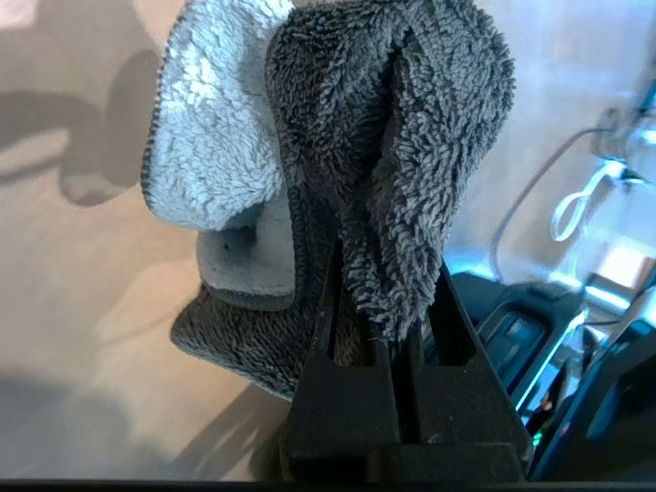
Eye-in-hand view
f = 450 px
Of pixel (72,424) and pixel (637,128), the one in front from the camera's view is pixel (72,424).
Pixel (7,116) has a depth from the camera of 27.5 cm.
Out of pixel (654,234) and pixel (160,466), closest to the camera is pixel (160,466).
